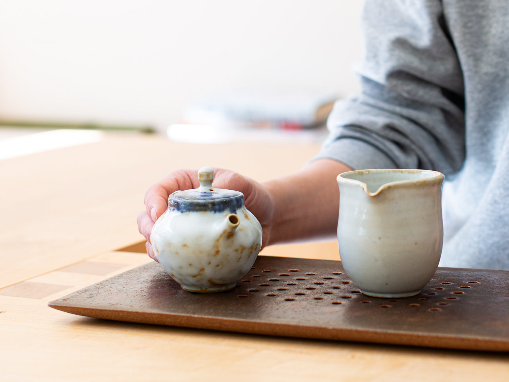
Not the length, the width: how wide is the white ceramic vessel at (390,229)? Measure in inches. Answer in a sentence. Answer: The span of the white ceramic vessel at (390,229) from edge to edge is 3.0 inches.
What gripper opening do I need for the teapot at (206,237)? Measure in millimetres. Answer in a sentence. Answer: A grasp on the teapot at (206,237) requires a jaw opening of about 83 millimetres.
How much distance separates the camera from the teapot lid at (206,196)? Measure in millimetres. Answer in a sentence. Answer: The teapot lid at (206,196) sits 650 millimetres from the camera.
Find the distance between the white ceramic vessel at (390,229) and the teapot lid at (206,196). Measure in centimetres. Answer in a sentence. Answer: The distance of the white ceramic vessel at (390,229) from the teapot lid at (206,196) is about 14.2 centimetres.
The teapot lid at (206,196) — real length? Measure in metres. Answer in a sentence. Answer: The true length of the teapot lid at (206,196), not its pixel size, is 0.057 metres.
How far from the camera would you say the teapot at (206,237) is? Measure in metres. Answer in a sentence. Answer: Relative to the camera, the teapot at (206,237) sits at a depth of 0.633 metres.
